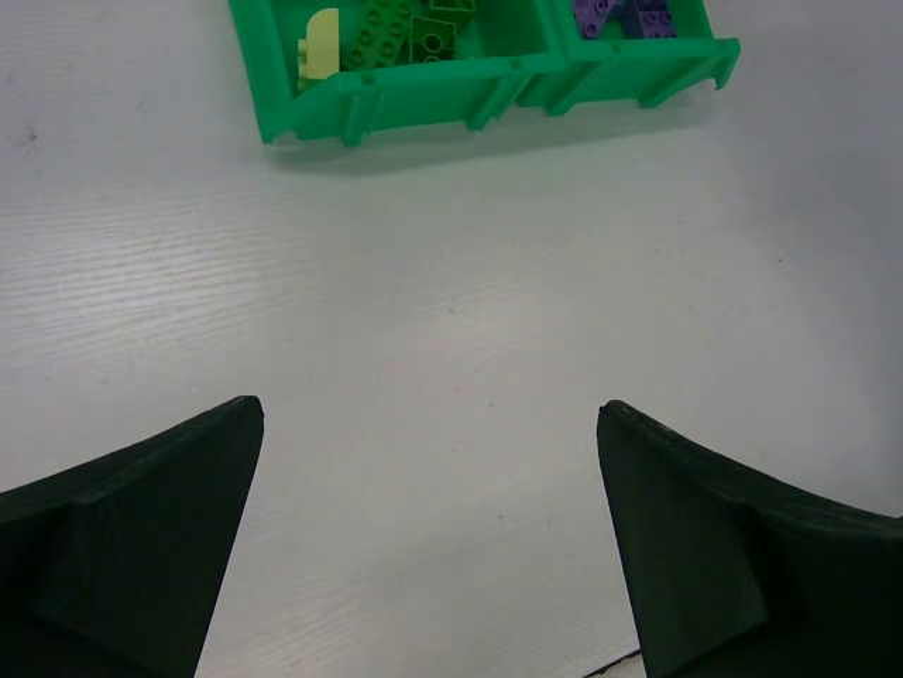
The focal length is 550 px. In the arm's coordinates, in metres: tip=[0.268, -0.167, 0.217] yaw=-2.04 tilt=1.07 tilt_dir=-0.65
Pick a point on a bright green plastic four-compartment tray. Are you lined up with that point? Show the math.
Bright green plastic four-compartment tray: at (522, 55)
Going straight down, the gripper lands at: (332, 424)
Error right in the image ≈ 0.090 m
Error up in the image ≈ 0.210 m
Image right, in the arm's axes = (cos(yaw), sin(yaw)) = (cos(-2.04), sin(-2.04)) = (-0.452, -0.892)
Image up, in the arm's axes = (-sin(yaw), cos(yaw)) = (0.892, -0.452)
Move = error right * image right + error up * image up = 0.090 * (-0.452, -0.892) + 0.210 * (0.892, -0.452) = (0.147, -0.175) m
Target = tip + move = (0.268, -0.167) + (0.147, -0.175) = (0.415, -0.342) m
Length of the move = sqrt(0.147^2 + (-0.175)^2) = 0.229 m
Lined up (within 0.02 m)? 0.229 >= 0.02, so no
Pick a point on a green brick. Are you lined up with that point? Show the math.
Green brick: at (374, 48)
Going straight down, the gripper lands at: (332, 424)
Error right in the image ≈ 0.015 m
Error up in the image ≈ 0.245 m
Image right, in the arm's axes = (cos(yaw), sin(yaw)) = (cos(-2.04), sin(-2.04)) = (-0.452, -0.892)
Image up, in the arm's axes = (-sin(yaw), cos(yaw)) = (0.892, -0.452)
Move = error right * image right + error up * image up = 0.015 * (-0.452, -0.892) + 0.245 * (0.892, -0.452) = (0.212, -0.124) m
Target = tip + move = (0.268, -0.167) + (0.212, -0.124) = (0.480, -0.291) m
Length of the move = sqrt(0.212^2 + (-0.124)^2) = 0.246 m
Lined up (within 0.02 m)? 0.246 >= 0.02, so no
